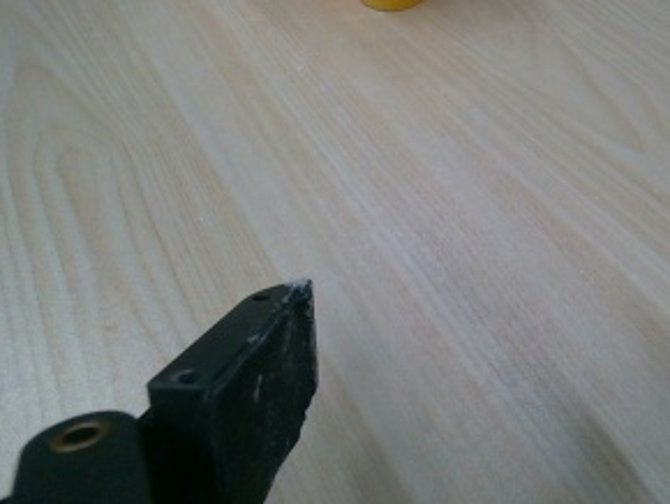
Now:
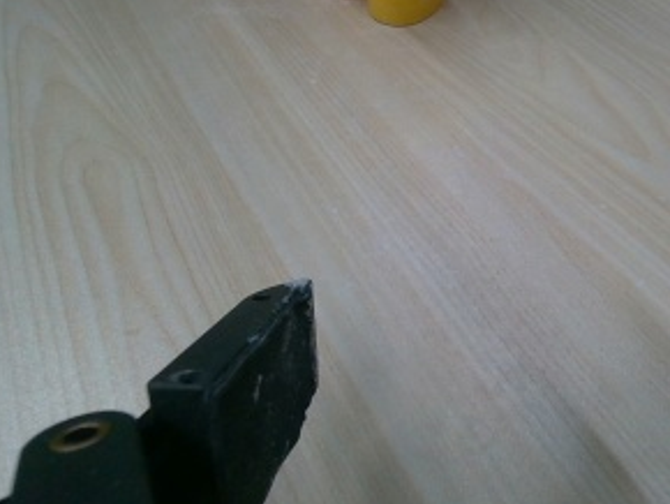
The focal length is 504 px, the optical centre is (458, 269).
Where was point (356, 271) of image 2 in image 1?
[344, 264]
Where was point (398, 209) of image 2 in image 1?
[387, 200]
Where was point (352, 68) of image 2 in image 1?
[340, 54]
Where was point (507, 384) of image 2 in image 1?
[498, 381]
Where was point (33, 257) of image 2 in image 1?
[5, 250]
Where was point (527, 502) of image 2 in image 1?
[519, 502]
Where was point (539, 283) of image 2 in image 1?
[531, 276]
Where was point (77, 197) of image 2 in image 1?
[52, 187]
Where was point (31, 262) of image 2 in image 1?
[3, 254]
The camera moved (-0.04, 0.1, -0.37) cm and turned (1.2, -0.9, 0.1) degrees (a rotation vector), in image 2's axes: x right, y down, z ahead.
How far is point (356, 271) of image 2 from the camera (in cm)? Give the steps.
Match in image 1: (344, 264)
Lens distortion: small
Corrected for the turn = (344, 264) rotated by (-1.2, 0.9, -0.1) degrees = (352, 275)
Disparity in x = 352 - 356 = -4 px, too small to triangulate
Depth: about 14.8 cm
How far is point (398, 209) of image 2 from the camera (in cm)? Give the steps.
Match in image 1: (387, 200)
Lens distortion: small
Corrected for the turn = (387, 200) rotated by (-1.2, 0.9, -0.1) degrees = (395, 211)
Disparity in x = 395 - 398 = -3 px, too small to triangulate
Depth: about 16.2 cm
